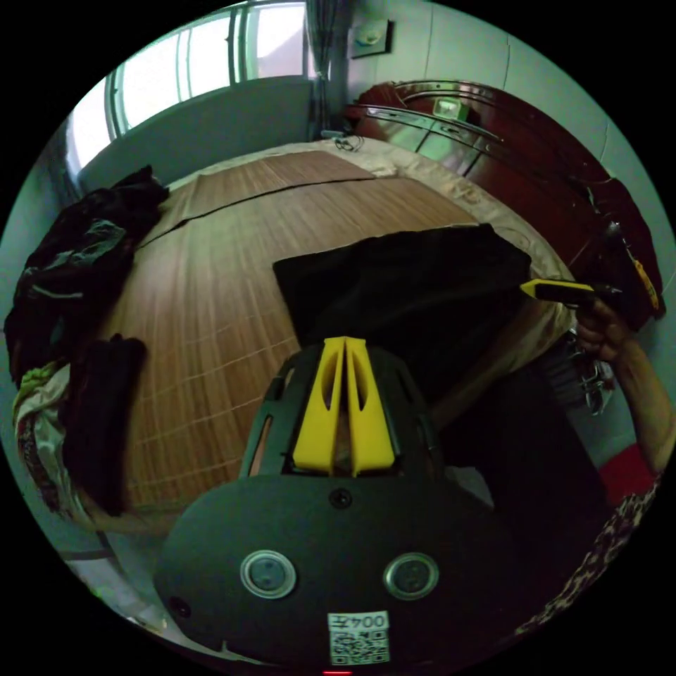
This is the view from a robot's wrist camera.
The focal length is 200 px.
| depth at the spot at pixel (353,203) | 63 cm |
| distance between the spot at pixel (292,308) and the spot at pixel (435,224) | 61 cm |
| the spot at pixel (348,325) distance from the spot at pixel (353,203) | 56 cm |
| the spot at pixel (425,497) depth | 4 cm |
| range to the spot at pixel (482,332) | 36 cm |
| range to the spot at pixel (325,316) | 38 cm |
